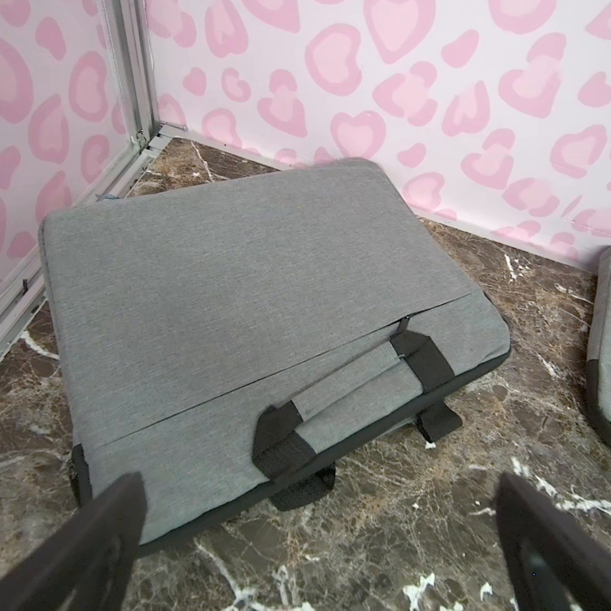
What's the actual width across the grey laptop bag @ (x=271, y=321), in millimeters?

Approx. 399 millimeters.

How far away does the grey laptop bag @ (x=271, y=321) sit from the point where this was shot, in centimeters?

Approx. 32.0 centimeters.

